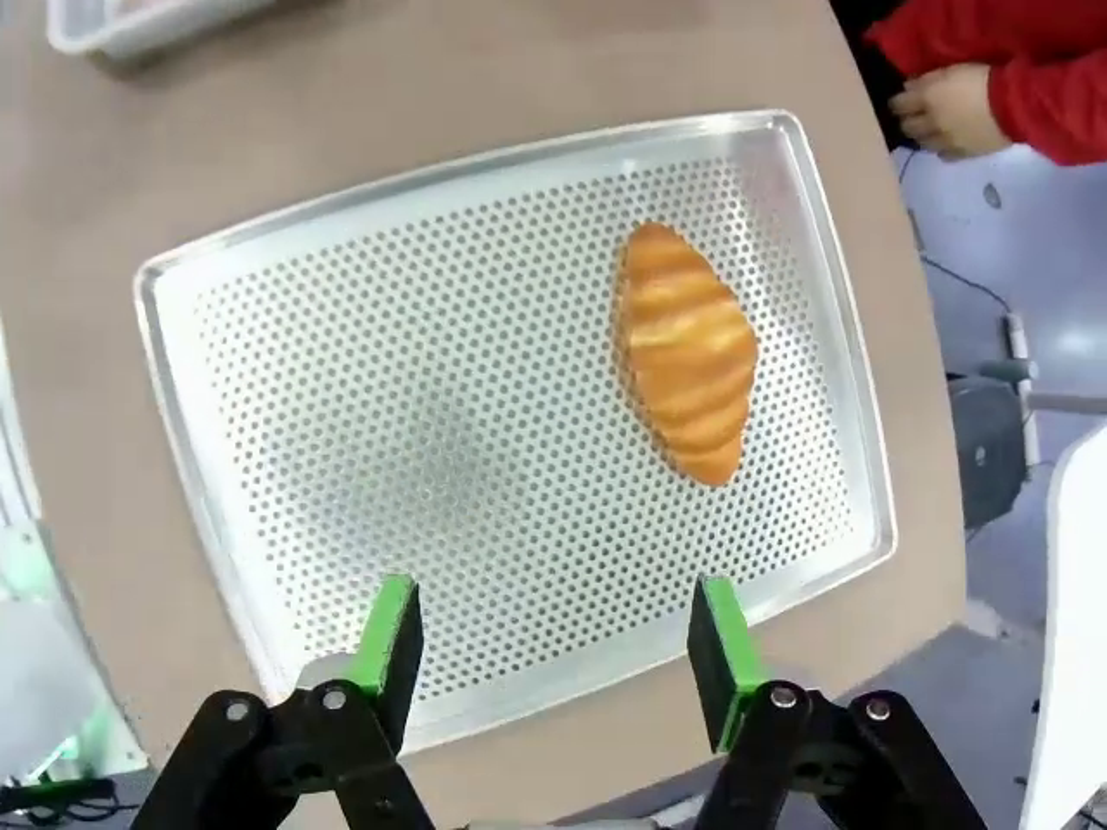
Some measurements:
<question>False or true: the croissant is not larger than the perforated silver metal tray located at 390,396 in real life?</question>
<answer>true</answer>
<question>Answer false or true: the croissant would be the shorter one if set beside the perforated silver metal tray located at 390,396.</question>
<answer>true</answer>
